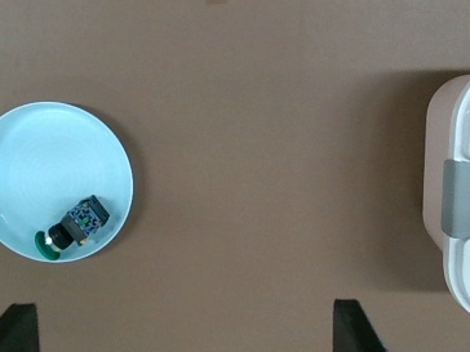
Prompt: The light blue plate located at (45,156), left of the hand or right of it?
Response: Looks like left.

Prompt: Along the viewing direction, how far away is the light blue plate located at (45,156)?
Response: Roughly 0.568 meters from the viewpoint.

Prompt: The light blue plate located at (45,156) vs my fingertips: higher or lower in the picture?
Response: The light blue plate located at (45,156) is higher in the picture.

